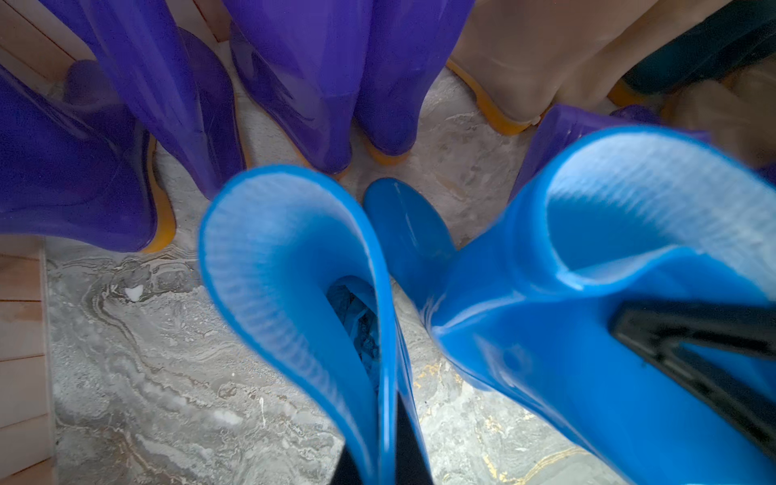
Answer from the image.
Suppose the robot spins its wrist half a turn around the camera's viewing axis. Would the purple rain boot located at (79, 189) then appear right or left of the glossy purple rubber boot located at (297, 43)?
Answer:
Right.
Splitting the photo into two halves along a vertical line through the gripper, is the glossy purple rubber boot located at (297, 43) missing from the left or right part?
Answer:
Right.
Should a stitched panorama frame go on the left or right edge to reveal more space on the purple rain boot located at (79, 189)'s side of the gripper?
Answer:
Left.
Reading the photo as a north-up map, which of the purple rain boot located at (79, 189) or the glossy purple rubber boot located at (297, 43) would you reach first when walking in from its southern edge?
Answer:
The purple rain boot.
